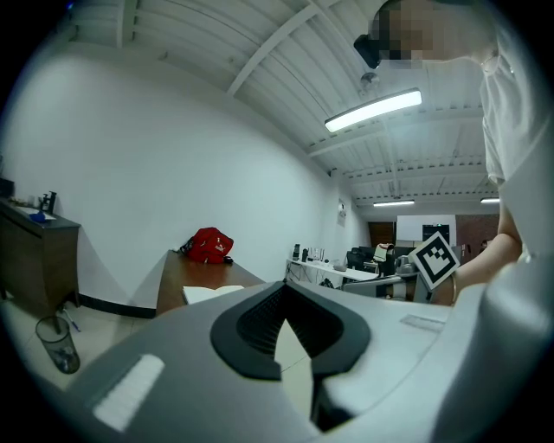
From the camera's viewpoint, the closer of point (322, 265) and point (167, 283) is point (167, 283).
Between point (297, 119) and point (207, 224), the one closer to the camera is point (207, 224).
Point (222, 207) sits 1.30 metres from the camera.
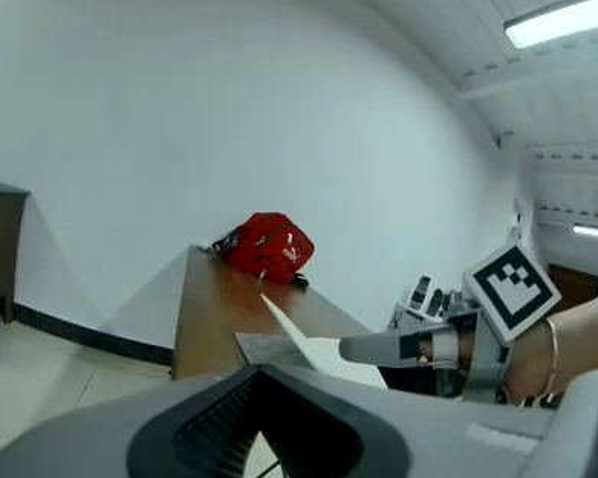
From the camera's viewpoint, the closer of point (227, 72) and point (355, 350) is point (355, 350).
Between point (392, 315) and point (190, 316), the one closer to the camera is point (190, 316).
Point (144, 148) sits 0.89 metres from the camera.
